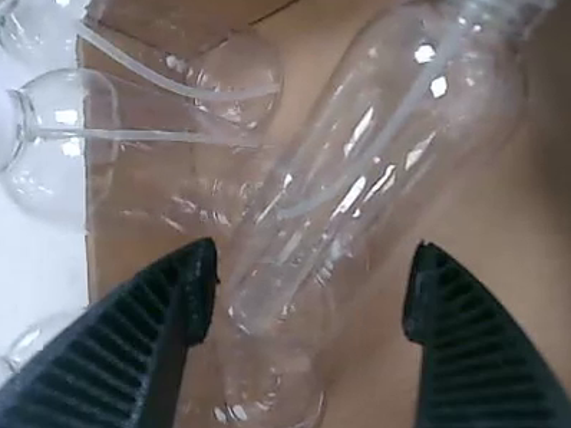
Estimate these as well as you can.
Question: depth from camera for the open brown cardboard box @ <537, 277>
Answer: 17.5 cm

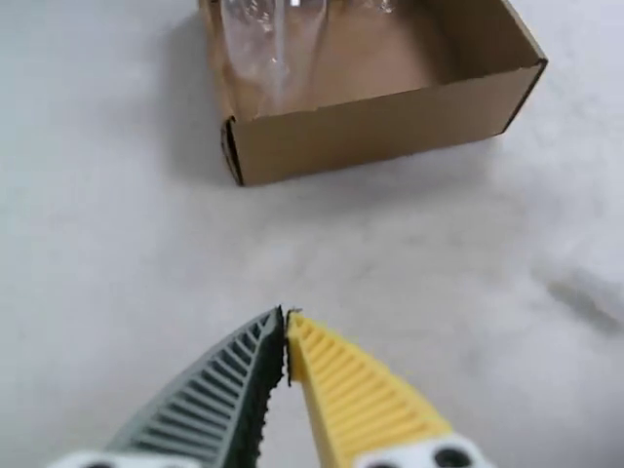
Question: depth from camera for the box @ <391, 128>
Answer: 22.4 cm

